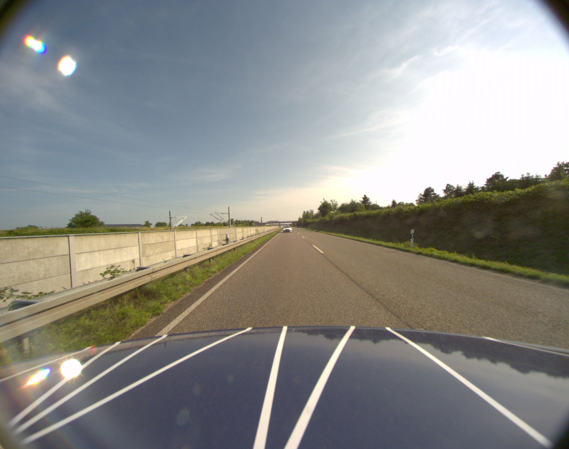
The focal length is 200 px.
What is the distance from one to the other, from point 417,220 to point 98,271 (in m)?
23.7

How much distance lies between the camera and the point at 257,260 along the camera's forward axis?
9.66m

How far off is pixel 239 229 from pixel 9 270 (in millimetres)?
31735

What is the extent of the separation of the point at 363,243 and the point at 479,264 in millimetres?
7301

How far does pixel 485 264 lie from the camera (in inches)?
333

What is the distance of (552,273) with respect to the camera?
632cm

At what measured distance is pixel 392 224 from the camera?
20446 mm

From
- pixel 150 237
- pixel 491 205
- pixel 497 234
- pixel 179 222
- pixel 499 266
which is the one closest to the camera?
pixel 499 266

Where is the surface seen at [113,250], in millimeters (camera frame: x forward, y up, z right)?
(13591, -1583, -11687)

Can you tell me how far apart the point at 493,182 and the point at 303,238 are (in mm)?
63359

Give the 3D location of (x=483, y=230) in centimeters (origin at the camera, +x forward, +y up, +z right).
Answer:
(1051, -22, 1041)

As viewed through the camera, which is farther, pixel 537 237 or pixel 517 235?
pixel 517 235

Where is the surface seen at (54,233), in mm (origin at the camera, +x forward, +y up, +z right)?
(30249, -970, -34942)

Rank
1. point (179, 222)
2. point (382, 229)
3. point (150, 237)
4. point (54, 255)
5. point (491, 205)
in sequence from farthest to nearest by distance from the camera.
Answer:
point (179, 222) → point (382, 229) → point (150, 237) → point (491, 205) → point (54, 255)

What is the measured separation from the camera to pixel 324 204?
63.4m

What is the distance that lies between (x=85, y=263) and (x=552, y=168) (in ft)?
273

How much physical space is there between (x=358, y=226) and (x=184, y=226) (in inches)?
2640

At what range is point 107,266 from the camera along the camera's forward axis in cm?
1307

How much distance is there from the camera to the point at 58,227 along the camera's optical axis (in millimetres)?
33954

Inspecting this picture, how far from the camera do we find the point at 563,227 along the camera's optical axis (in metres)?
7.62

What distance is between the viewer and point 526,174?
45.1m

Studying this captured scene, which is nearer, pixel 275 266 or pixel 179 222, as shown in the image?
pixel 275 266
